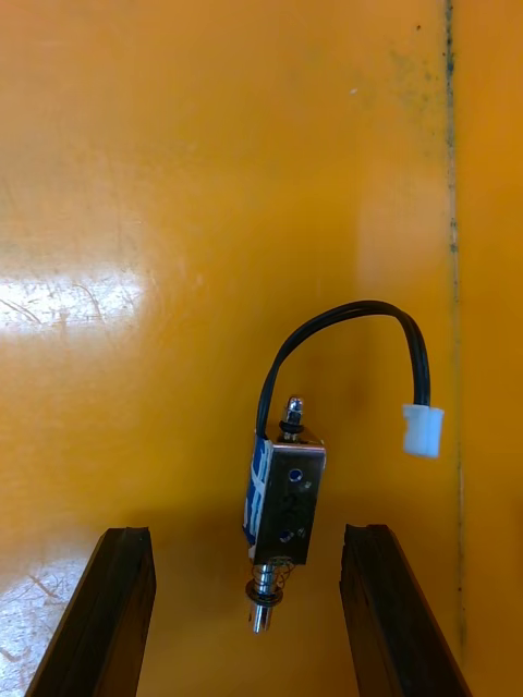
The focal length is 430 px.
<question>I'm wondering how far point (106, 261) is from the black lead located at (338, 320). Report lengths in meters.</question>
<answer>0.060</answer>
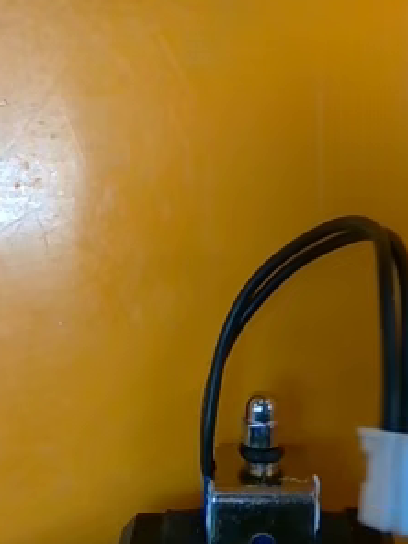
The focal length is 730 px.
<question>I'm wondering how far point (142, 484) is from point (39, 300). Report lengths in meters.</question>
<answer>0.031</answer>
